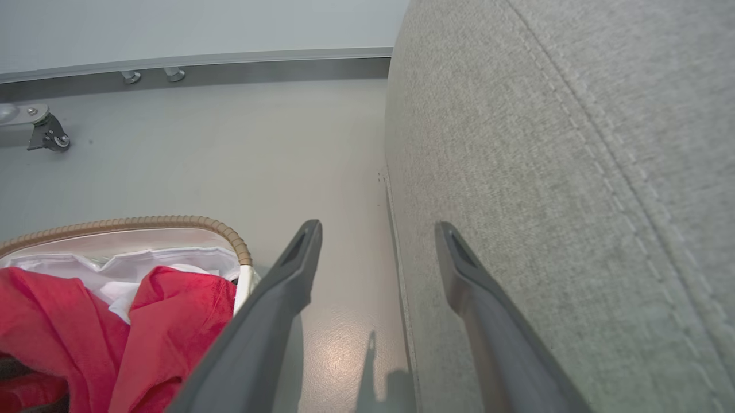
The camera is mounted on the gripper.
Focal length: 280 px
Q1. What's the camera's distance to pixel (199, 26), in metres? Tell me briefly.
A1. The distance between the lens and pixel (199, 26) is 0.493 m.

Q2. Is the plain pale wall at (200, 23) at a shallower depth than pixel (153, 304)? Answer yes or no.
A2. No.

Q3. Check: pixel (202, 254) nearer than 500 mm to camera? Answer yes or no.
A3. Yes.

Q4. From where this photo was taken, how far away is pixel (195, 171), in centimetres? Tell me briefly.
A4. Pixel (195, 171) appears at a camera distance of 51.5 cm.

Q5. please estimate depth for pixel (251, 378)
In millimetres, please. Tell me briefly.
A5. The depth of pixel (251, 378) is 58 mm.

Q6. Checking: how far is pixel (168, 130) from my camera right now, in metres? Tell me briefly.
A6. In this image, the depth of pixel (168, 130) is roughly 0.564 m.

